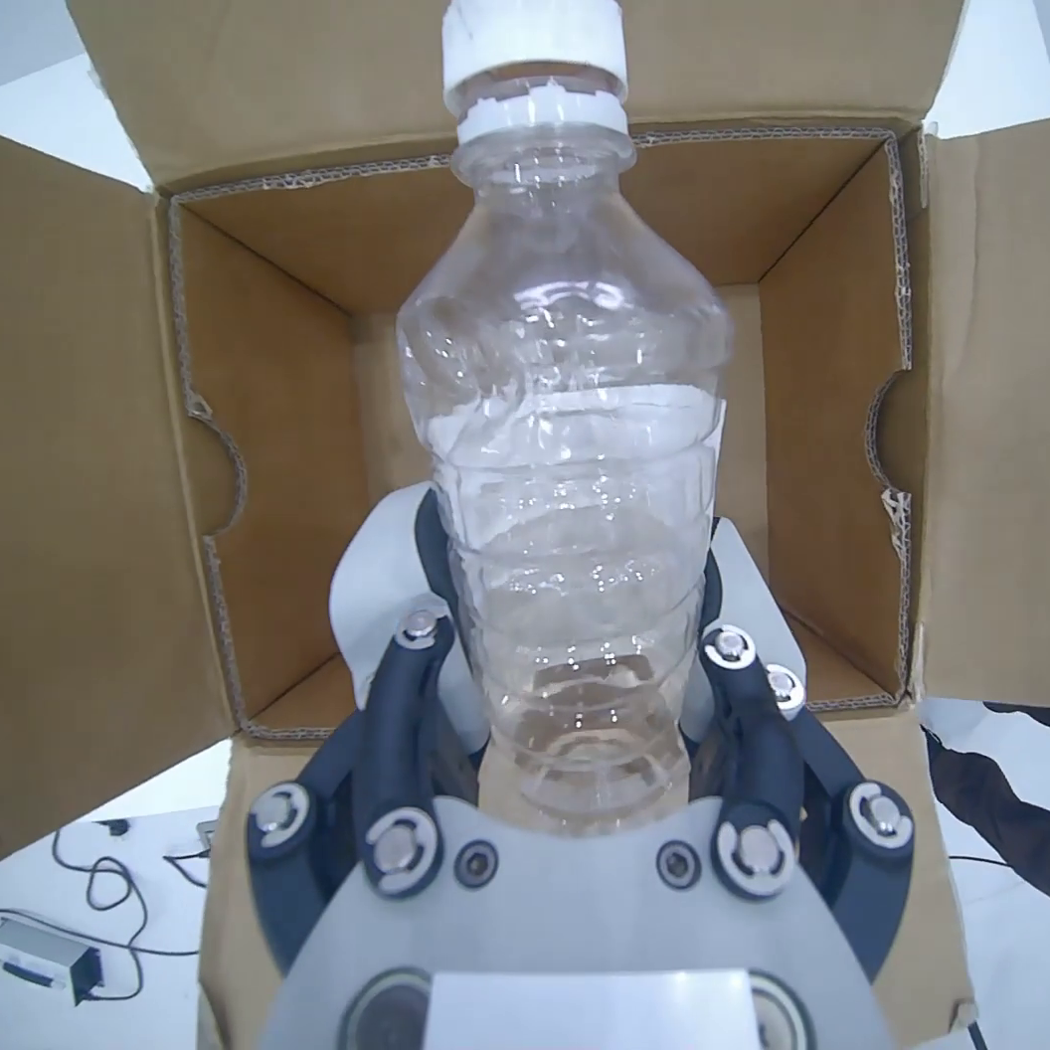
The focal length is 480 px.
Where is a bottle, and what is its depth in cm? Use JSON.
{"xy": [563, 348], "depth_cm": 7.6}
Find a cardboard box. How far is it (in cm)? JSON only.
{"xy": [978, 337], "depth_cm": 16.3}
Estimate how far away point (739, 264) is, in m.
0.276
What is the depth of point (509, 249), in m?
0.077
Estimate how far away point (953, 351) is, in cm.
16.7
